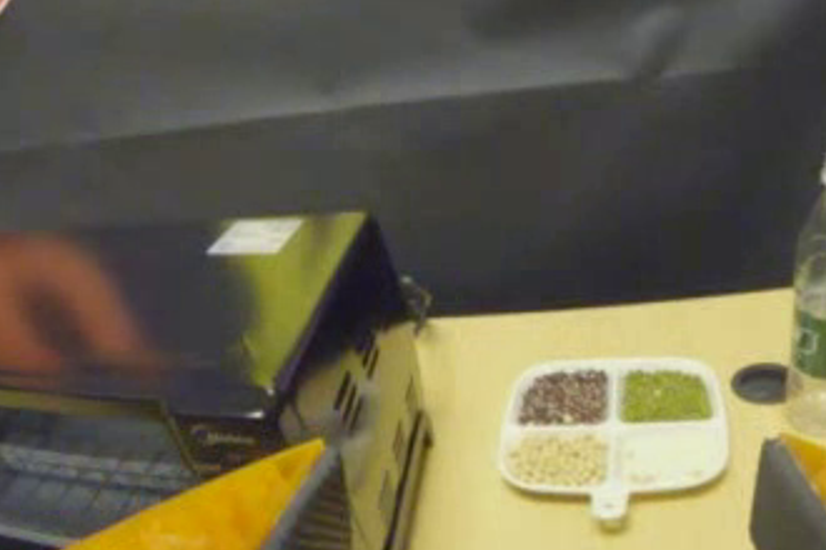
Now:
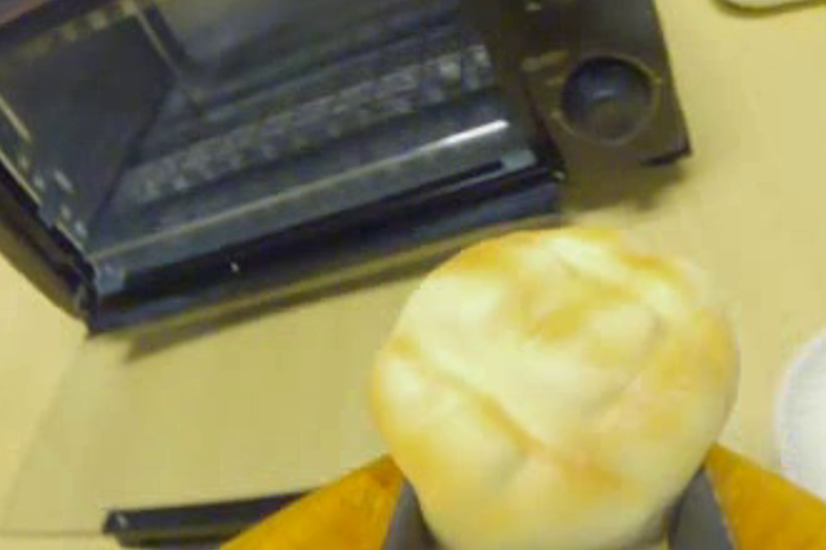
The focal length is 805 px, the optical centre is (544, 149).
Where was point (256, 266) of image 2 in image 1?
out of view
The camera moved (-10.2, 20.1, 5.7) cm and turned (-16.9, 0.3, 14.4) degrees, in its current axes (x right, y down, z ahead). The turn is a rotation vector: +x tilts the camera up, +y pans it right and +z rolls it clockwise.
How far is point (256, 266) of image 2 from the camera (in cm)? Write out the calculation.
Match in image 1: out of view, so can't triangulate
Depth ≈ 40.2 cm
